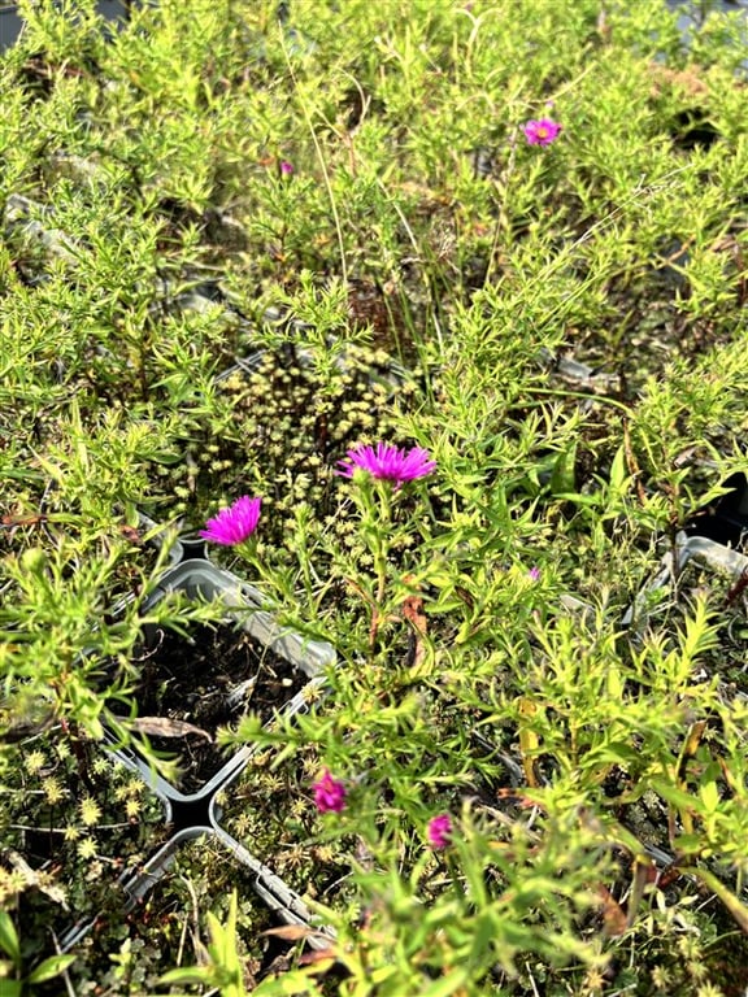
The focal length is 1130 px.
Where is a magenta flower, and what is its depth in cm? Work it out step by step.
Position in the image: (387, 462)
Edge pixels: (338, 461), (435, 465)
Apparent span = √((435 − 338)² + (465 − 461)²) = 97 px
Real span ≈ 3.4 cm
Distance from the camera = focal length × real span ÷ apparent span = 1130 × 3.4 ÷ 97 = 39.6 cm
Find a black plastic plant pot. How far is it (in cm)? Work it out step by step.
Position in the image: (216, 686)
Edge pixels: (174, 823), (255, 590)
Apparent span = √((255 − 174)² + (823 − 590)²) = 247 px
Real span ≈ 10.2 cm
Distance from the camera = focal length × real span ÷ apparent span = 1130 × 10.2 ÷ 247 = 46.7 cm
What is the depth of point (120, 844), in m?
0.417
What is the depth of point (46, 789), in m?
0.411
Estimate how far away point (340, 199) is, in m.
0.581
